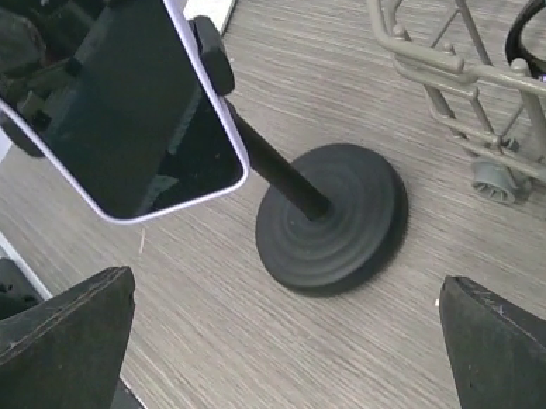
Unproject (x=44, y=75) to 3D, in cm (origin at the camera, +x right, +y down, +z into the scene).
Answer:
(-7.9, -4.5, 19.4)

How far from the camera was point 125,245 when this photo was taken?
511 millimetres

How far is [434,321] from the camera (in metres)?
0.324

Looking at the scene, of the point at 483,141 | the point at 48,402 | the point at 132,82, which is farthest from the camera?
the point at 483,141

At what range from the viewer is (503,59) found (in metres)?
0.359

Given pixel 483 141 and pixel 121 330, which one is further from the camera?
pixel 483 141

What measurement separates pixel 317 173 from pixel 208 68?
0.192 m

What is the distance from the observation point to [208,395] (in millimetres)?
399

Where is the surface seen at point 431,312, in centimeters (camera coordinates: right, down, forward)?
(9.6, 6.6, 32.8)

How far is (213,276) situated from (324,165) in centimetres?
12.8

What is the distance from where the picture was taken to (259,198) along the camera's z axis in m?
0.439

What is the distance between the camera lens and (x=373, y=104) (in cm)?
40.6

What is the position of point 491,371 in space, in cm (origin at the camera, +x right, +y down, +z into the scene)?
(4.4, 3.4, 10.8)

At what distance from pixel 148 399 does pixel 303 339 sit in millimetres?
146

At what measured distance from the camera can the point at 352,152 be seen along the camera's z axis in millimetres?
381

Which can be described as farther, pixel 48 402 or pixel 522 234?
pixel 522 234

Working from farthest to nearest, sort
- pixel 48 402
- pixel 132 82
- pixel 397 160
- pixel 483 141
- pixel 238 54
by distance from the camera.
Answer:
pixel 238 54 → pixel 397 160 → pixel 483 141 → pixel 132 82 → pixel 48 402

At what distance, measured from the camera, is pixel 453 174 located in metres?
0.351

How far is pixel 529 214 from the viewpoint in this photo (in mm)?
315

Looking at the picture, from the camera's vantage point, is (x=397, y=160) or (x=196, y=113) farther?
(x=397, y=160)

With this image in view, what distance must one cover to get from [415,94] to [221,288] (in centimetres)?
20.4

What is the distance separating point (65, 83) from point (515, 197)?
0.787 feet

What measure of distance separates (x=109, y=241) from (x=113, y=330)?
16.17 inches
